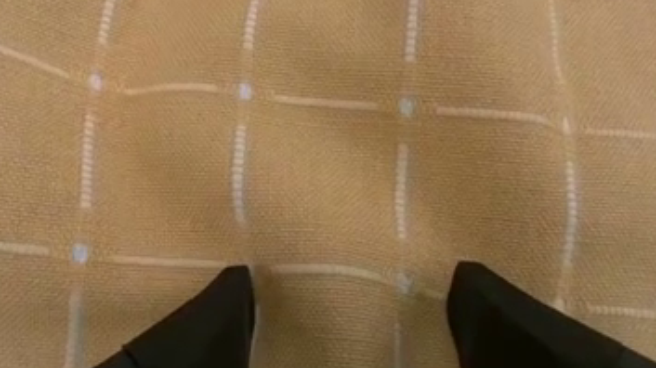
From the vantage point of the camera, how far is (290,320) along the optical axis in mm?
113

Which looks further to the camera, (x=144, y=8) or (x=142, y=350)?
(x=144, y=8)

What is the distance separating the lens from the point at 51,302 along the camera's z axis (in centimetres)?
11.1

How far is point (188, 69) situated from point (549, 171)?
0.247 ft

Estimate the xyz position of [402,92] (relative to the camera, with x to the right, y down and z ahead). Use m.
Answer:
(0.015, -0.018, 0.123)

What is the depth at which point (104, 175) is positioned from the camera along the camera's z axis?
0.118 meters

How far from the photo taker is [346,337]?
112 millimetres

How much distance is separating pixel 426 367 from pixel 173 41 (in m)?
0.083

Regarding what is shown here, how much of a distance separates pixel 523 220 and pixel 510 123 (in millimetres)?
19

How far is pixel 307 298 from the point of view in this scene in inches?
4.46

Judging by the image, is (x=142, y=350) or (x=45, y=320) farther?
(x=45, y=320)

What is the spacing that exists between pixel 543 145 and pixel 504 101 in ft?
0.038

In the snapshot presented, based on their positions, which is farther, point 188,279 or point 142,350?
point 188,279

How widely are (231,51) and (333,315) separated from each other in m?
0.058

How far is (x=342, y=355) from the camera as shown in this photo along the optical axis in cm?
11.2

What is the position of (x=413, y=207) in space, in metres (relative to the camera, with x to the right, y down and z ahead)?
(0.017, 0.005, 0.119)

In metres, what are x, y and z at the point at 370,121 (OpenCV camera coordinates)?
(0.008, -0.012, 0.123)

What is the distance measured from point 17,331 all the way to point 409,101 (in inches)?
3.47

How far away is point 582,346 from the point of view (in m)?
0.076

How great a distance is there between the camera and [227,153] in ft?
0.388

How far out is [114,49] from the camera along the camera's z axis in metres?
0.126
